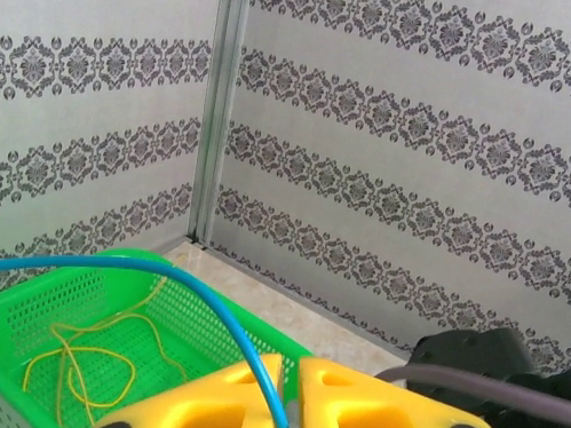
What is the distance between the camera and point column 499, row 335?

Estimated at 252 mm.

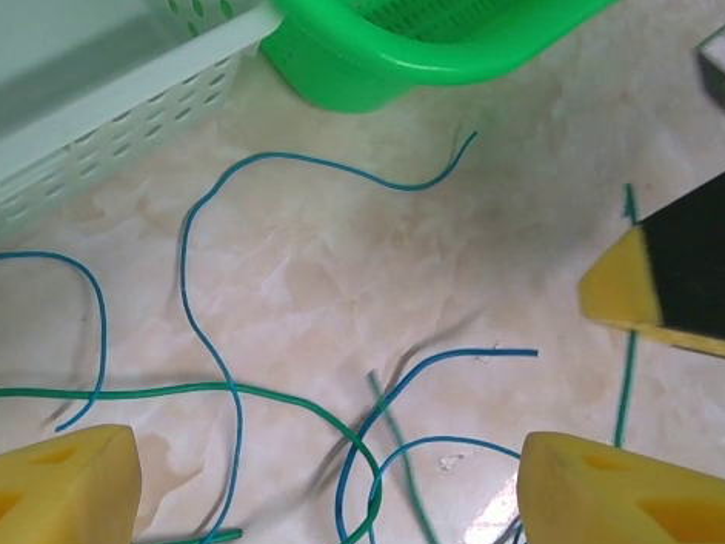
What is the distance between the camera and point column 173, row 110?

Estimated at 230 mm.

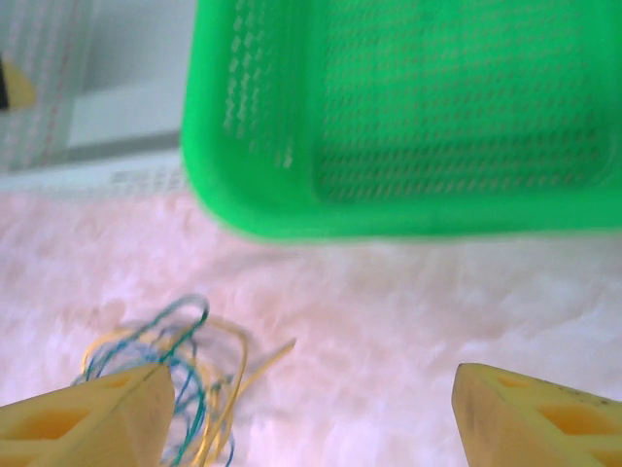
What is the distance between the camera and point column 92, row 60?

Estimated at 403 mm.

